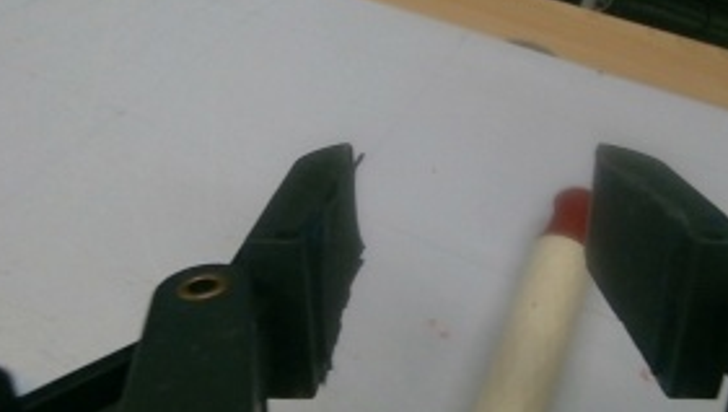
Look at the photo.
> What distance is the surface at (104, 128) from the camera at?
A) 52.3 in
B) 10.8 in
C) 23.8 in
B)
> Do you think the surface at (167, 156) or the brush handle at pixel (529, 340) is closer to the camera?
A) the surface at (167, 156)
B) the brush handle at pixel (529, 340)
B)
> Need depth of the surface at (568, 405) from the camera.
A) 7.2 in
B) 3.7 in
A)
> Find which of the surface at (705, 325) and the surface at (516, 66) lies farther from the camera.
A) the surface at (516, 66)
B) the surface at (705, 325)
A)
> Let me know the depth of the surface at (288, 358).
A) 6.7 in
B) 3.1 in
B)
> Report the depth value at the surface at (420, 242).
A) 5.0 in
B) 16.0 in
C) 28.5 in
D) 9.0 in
D)
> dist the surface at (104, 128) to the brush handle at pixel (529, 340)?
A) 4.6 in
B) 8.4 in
B)
